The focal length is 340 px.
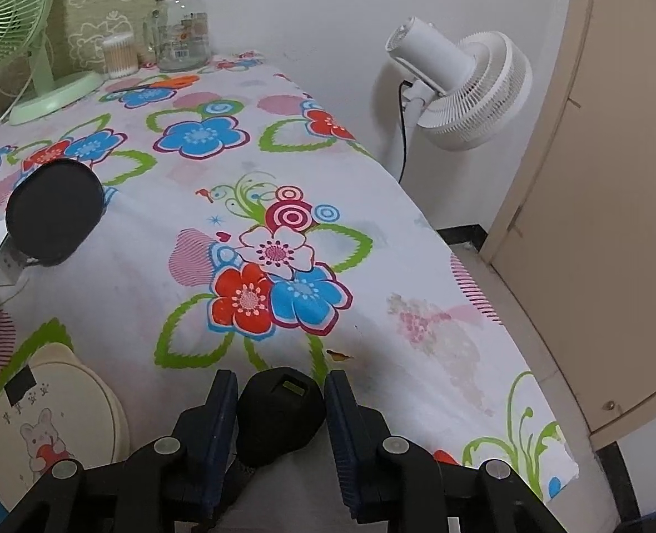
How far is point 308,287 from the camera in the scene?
0.536 feet

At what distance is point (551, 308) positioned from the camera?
3.372 feet

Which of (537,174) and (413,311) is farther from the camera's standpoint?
(537,174)

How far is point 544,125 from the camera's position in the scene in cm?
88.1

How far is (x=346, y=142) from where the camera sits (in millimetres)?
277

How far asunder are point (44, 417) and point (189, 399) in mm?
65

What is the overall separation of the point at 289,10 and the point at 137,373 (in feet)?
2.24

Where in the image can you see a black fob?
(281,417)

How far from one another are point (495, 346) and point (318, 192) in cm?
14.1

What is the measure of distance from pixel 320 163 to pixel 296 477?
0.681 ft

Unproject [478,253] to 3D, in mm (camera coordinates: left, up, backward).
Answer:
(-631, 64, -1338)

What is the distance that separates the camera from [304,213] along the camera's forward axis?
203 mm

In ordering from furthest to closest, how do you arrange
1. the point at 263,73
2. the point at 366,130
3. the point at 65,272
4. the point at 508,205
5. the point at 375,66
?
1. the point at 508,205
2. the point at 366,130
3. the point at 375,66
4. the point at 263,73
5. the point at 65,272

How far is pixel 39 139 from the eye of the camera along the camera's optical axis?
275mm

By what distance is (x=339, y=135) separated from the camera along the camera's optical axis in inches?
11.20

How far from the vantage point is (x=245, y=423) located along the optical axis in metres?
0.11

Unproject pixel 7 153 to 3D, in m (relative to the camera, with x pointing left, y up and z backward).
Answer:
(0.366, 0.147, -0.253)

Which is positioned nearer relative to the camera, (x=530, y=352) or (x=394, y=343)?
(x=394, y=343)
